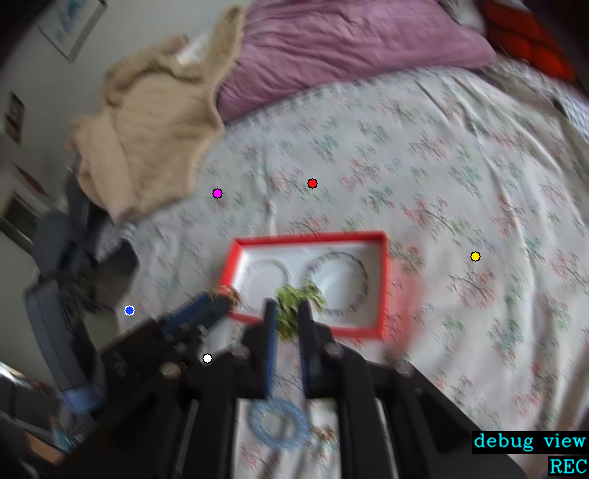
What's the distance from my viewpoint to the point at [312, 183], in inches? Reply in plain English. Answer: 13.0 inches, roughly.
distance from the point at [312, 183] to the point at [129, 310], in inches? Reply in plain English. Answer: Looks like 22.0 inches.
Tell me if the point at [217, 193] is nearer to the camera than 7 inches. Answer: No
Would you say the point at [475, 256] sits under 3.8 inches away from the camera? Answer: No
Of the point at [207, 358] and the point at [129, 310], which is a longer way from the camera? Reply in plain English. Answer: That's the point at [129, 310].
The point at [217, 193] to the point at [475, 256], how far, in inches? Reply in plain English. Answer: Estimated: 17.2 inches.
